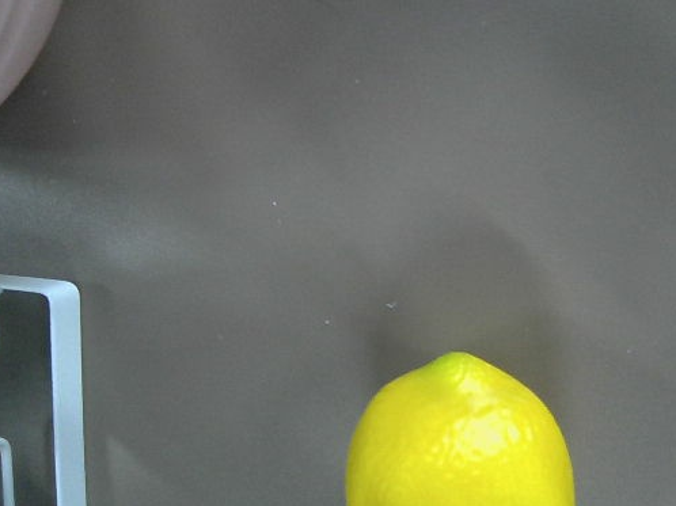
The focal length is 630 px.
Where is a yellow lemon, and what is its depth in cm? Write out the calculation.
Pixel: (460, 464)
Edges: (349, 453), (568, 453)
Apparent span = 568 − 349 = 219 px
True span ≈ 6.0 cm
Distance from the camera = focal length × true span / apparent span = 630 × 6.0 / 219 = 17.3 cm
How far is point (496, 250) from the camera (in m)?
0.20
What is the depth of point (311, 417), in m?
0.22
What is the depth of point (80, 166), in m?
0.22
